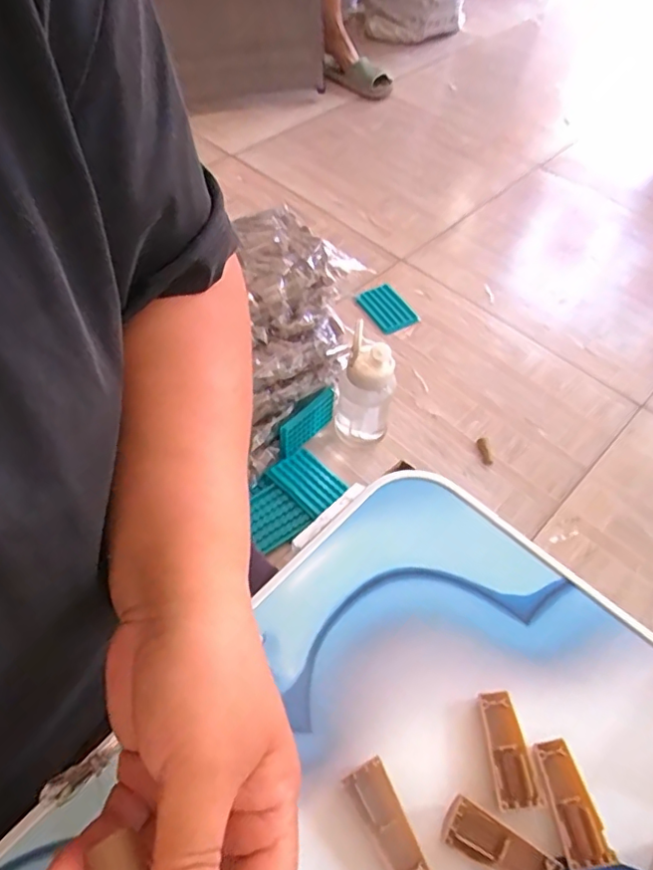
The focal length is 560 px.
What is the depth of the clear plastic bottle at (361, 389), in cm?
92.4
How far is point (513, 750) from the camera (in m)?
0.27
